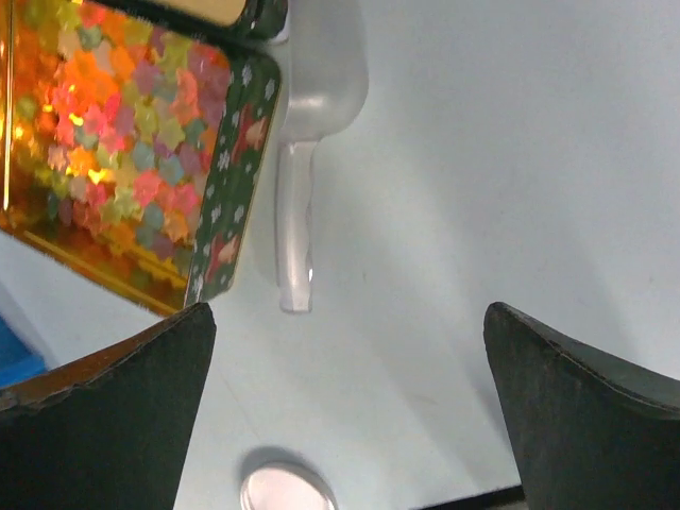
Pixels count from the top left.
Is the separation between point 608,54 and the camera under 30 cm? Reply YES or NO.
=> YES.
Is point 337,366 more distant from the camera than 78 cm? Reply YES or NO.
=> NO.
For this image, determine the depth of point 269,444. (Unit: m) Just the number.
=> 0.368
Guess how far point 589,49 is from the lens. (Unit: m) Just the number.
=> 0.223
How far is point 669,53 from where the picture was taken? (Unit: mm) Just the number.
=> 212
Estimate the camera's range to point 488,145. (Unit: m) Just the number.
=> 0.251
